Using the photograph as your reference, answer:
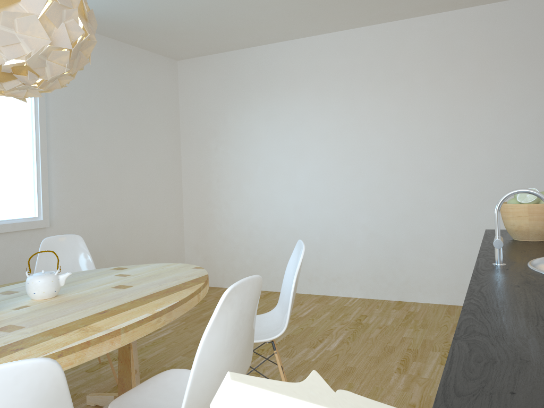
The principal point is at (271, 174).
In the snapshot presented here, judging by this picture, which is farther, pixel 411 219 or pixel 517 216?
pixel 411 219

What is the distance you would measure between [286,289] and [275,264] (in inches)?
103

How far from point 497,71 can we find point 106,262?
158 inches

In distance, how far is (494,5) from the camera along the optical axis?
4.16 m

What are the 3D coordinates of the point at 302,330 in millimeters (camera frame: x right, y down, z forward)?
(246, 1254, 3784)

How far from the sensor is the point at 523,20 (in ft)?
13.3

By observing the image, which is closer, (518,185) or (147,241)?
(518,185)

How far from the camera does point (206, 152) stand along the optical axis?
18.1 ft

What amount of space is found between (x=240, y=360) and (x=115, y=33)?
12.6ft

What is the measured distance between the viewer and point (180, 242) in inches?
220

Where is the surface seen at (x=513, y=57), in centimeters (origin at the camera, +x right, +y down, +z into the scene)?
(211, -102, 409)

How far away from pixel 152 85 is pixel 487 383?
5082mm

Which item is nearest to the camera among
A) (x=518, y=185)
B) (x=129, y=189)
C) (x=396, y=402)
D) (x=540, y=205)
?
(x=540, y=205)

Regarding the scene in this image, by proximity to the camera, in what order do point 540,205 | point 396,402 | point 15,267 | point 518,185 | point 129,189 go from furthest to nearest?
1. point 129,189
2. point 518,185
3. point 15,267
4. point 396,402
5. point 540,205

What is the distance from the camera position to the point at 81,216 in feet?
14.1

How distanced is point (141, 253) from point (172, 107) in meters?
1.74

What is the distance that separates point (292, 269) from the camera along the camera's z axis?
250 cm

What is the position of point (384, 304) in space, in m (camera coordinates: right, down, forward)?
(1.06, 1.23, 4.44)

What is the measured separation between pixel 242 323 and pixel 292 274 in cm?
97

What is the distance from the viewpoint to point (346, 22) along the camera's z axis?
451 centimetres

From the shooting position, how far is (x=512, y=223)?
5.78ft

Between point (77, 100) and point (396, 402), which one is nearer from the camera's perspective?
point (396, 402)

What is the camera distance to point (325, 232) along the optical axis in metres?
4.87
